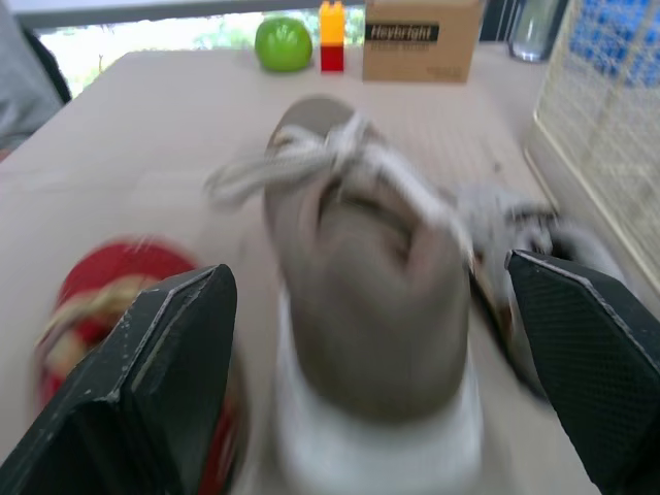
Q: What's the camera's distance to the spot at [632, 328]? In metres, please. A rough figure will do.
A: 0.06 m
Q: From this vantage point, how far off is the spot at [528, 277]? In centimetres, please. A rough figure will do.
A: 9 cm
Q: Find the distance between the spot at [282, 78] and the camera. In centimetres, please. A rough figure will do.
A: 48 cm
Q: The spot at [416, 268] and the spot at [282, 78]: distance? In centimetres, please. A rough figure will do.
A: 44 cm
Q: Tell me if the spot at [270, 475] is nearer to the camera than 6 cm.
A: no
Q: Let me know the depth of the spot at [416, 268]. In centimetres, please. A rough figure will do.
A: 10 cm
